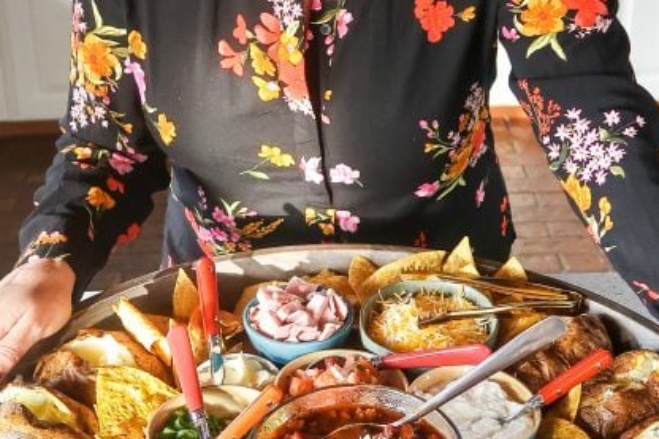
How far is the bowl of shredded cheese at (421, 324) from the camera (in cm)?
126.4
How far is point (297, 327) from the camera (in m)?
1.258
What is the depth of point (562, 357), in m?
1.219
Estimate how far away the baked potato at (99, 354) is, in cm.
120.9
